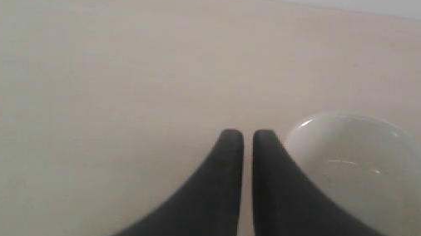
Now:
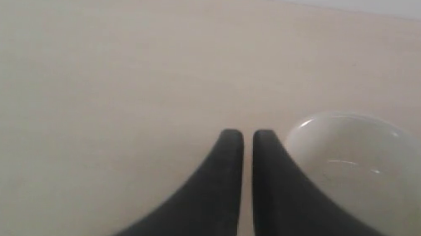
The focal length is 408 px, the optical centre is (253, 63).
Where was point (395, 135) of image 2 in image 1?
[395, 135]
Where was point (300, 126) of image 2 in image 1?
[300, 126]
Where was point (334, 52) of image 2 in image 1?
[333, 53]
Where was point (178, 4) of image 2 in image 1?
[178, 5]
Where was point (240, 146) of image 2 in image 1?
on the gripper
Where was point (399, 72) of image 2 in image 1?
[399, 73]
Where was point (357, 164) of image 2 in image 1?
[357, 164]
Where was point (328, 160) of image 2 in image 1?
[328, 161]
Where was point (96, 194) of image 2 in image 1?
[95, 195]
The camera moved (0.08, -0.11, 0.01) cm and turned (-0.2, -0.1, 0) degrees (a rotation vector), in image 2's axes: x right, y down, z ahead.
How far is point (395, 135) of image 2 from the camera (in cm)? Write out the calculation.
Same point in image 1: (395, 135)
Lens distortion: small
Corrected for the turn = (395, 135) rotated by (0.2, 0.1, 0) degrees = (396, 134)
Disparity in x = 396 − 395 = 1 px, too small to triangulate
Estimated depth ≈ 34.9 cm
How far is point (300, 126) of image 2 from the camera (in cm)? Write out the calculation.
Same point in image 1: (300, 126)
Lens distortion: small
Corrected for the turn = (300, 126) rotated by (0.2, 0.1, 0) degrees = (301, 125)
Disparity in x = 301 − 300 = 1 px, too small to triangulate
Estimated depth ≈ 34.4 cm
